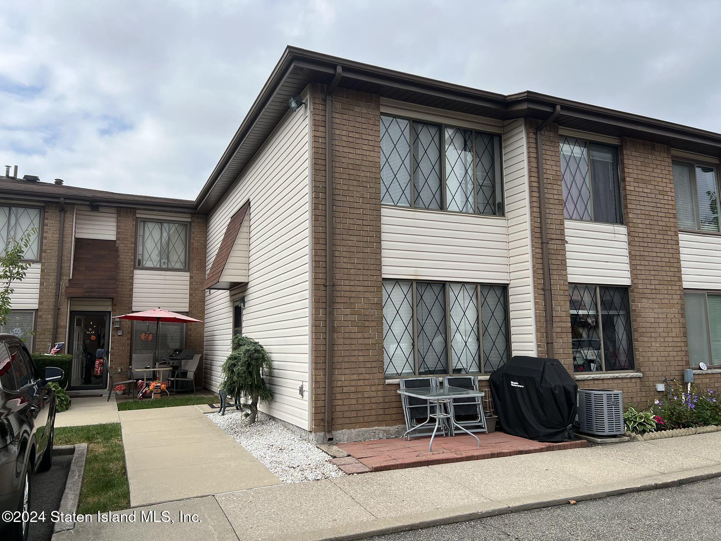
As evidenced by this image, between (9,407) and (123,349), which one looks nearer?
(9,407)

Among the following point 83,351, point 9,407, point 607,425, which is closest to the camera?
point 9,407

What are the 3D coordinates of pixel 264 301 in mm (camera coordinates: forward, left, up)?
(10265, 1883, -601)

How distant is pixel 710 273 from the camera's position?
35.9 ft

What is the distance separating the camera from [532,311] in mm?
8845

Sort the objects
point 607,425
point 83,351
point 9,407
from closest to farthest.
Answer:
point 9,407, point 607,425, point 83,351

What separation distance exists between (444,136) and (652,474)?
6.01 meters

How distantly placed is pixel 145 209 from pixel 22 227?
312cm

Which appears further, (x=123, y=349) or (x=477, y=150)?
(x=123, y=349)

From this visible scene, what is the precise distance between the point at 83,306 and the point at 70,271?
3.46 feet

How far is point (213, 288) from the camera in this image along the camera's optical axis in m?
13.1

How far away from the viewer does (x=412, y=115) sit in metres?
9.01

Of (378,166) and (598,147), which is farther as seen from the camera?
(598,147)

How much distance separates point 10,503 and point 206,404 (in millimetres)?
8794

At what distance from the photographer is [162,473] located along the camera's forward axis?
20.2 ft

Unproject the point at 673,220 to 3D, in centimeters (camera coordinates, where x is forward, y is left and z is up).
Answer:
(1068, -638, 101)

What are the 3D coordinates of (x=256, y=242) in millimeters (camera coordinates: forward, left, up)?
(11116, 2201, 598)

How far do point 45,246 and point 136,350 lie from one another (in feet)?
12.0

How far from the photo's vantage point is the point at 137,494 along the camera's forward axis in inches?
211

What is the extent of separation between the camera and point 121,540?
13.8ft

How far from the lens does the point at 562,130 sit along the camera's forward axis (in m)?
9.90

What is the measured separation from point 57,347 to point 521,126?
1115 centimetres

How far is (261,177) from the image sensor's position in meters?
10.9
